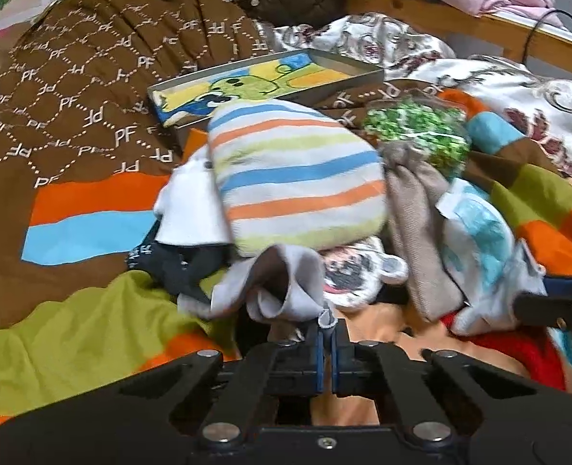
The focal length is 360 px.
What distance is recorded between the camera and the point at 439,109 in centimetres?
41.4

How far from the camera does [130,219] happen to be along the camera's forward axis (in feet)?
1.068

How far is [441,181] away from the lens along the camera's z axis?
268 mm

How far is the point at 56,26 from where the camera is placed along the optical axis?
59.0 cm

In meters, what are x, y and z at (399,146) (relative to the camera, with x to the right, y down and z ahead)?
(0.087, -0.067, 0.263)

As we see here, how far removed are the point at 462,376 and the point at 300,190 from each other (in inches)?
7.26

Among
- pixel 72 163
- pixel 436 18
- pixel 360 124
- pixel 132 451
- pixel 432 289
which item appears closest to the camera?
pixel 132 451

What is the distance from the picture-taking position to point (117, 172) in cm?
38.5

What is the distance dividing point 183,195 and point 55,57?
1.784 ft

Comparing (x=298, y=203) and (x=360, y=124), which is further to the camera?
(x=360, y=124)

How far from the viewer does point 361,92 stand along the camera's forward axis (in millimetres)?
500

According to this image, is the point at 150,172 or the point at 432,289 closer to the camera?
the point at 432,289

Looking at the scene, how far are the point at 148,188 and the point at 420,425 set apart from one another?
37.8cm

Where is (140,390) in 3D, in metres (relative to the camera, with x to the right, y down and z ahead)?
(-0.037, 0.038, 0.077)

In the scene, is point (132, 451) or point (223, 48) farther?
point (223, 48)

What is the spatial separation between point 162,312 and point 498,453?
7.48 inches

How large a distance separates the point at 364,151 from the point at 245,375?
21.6 cm

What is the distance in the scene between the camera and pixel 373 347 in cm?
10.5

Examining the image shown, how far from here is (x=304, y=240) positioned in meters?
0.238

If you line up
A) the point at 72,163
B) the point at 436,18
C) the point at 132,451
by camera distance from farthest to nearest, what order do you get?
the point at 436,18, the point at 72,163, the point at 132,451

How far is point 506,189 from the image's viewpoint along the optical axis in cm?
33.9

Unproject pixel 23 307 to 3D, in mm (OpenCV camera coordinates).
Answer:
(-193, 52, 204)

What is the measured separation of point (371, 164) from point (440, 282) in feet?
0.330
